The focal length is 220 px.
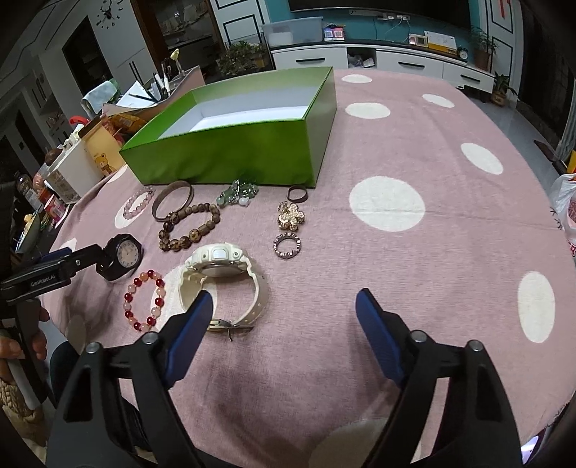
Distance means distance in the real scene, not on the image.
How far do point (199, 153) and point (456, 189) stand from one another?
273mm

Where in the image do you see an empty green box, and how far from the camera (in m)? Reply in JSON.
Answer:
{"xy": [230, 151], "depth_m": 0.198}

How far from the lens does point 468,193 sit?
17.1 cm

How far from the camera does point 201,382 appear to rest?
0.408 ft

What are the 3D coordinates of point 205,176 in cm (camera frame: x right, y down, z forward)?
(-9.2, -6.6, 24.1)

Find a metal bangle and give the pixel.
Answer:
(172, 199)

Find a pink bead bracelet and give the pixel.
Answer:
[138,203]

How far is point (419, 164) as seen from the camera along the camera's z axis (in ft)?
0.68

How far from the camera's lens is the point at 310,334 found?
135 millimetres

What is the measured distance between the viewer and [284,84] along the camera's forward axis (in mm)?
301

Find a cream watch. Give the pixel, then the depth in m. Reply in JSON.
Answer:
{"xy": [223, 284], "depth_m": 0.170}

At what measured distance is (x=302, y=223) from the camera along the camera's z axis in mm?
190

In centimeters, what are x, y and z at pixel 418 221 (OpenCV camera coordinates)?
(11.5, -1.1, 16.7)

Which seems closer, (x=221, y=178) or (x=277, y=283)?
(x=277, y=283)

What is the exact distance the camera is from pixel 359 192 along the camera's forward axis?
0.651ft

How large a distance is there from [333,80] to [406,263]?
0.27m

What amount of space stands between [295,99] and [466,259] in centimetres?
33.3

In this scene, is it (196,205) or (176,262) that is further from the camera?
(196,205)

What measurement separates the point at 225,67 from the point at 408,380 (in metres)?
2.22

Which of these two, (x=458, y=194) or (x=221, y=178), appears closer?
(x=458, y=194)

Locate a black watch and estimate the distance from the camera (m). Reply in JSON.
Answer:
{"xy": [122, 255], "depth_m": 0.181}

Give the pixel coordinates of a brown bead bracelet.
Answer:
(189, 226)

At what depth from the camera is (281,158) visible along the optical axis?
190mm
